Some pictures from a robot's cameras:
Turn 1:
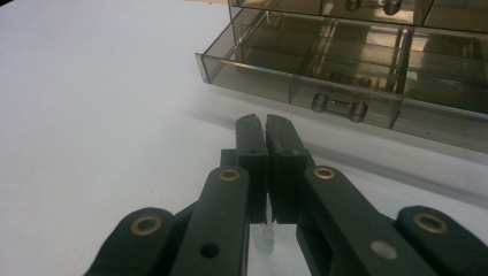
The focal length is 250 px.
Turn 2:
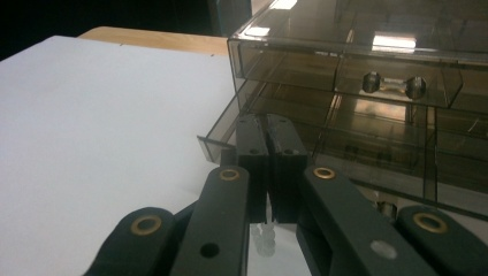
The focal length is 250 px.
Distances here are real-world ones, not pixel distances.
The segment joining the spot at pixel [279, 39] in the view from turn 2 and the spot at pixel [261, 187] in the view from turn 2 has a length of 13.4 cm.
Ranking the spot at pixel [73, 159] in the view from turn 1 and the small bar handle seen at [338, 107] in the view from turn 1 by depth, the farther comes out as the spot at pixel [73, 159] in the view from turn 1.
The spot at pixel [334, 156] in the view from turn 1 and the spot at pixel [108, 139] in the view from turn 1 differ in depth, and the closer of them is the spot at pixel [334, 156] in the view from turn 1.
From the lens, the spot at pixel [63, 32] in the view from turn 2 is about 94.6 cm away.
